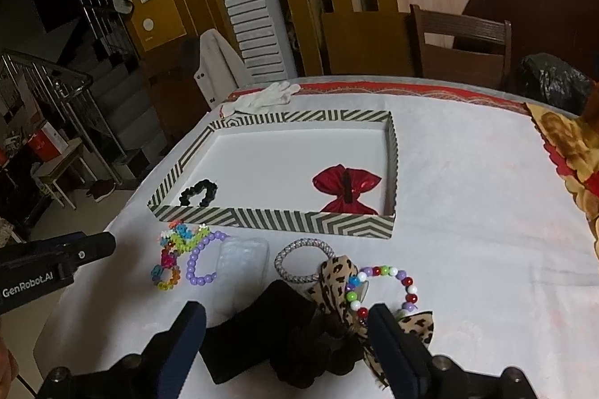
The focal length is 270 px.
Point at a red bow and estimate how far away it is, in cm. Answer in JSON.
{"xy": [341, 182], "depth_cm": 32.7}
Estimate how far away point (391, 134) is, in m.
0.363
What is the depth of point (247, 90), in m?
0.660
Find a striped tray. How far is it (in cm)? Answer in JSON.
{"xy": [287, 220], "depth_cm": 29.7}
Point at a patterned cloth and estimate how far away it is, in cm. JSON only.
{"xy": [327, 293], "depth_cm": 24.2}
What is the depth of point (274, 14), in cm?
89.7
